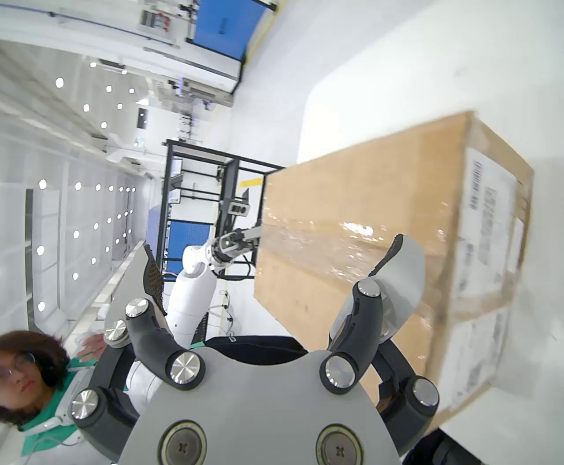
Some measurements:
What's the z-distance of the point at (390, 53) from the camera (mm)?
approx. 350 mm

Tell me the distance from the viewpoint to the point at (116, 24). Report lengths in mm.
approx. 3243 mm

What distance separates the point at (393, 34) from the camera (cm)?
approx. 34.3 cm

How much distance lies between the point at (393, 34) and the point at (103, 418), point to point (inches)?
approx. 22.2 in

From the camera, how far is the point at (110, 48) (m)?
approx. 3.369 m

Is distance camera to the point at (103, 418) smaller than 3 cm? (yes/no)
no

